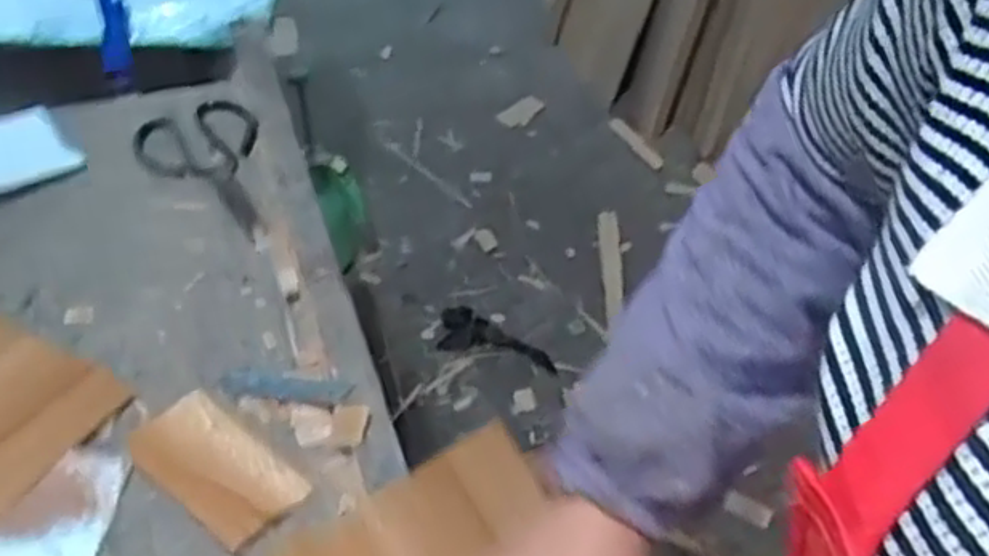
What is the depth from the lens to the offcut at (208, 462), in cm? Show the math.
Edge pixels: (156, 415), (273, 522)
Actual size parallel to the image plane ≈ 10.5 cm
Size in the image = √((273 - 156)² + (522 - 415)²) = 159 px
Focal length ≈ 970 px
Distance = focal length · actual size / size in the image = 970 · 10.5 / 159 = 64.1 cm
